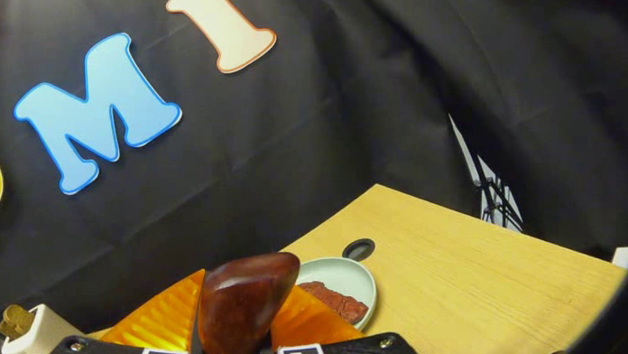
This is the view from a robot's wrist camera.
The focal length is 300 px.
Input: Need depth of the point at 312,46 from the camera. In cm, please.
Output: about 63.5 cm
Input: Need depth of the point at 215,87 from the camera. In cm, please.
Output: about 57.6 cm
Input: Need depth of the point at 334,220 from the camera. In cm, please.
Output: about 57.9 cm
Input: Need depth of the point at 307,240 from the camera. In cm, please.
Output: about 55.5 cm
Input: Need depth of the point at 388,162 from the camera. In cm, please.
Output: about 72.0 cm
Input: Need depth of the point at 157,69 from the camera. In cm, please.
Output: about 52.8 cm
